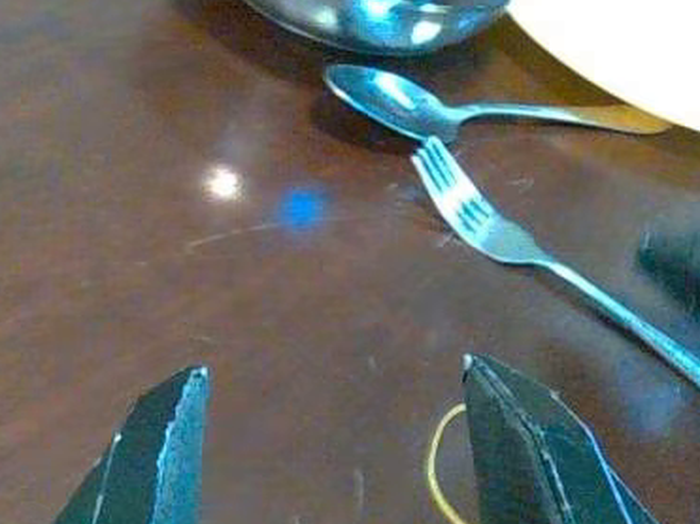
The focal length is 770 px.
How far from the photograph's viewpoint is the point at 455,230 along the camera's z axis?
25.5 cm

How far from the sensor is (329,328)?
0.208 m

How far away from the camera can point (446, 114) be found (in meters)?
0.299

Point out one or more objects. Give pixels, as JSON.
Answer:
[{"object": "rubber band", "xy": [448, 472]}]

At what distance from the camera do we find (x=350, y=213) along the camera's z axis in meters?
0.240

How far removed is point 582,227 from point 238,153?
0.430ft

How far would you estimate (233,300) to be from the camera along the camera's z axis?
0.662ft

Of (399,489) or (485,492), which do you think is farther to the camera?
(399,489)

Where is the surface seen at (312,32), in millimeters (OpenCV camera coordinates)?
(-15, -85, 290)

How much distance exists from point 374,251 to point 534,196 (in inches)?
3.49

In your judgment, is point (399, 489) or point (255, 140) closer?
point (399, 489)

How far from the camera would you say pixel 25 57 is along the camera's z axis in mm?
233

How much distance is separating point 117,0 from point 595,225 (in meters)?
0.190

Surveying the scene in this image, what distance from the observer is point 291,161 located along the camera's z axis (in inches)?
9.70

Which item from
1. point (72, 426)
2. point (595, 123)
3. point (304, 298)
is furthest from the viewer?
point (595, 123)

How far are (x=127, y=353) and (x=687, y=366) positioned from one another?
0.174 meters

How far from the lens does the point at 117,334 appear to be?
0.602 ft

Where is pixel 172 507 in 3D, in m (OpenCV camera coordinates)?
(-0.019, 0.026, 0.080)
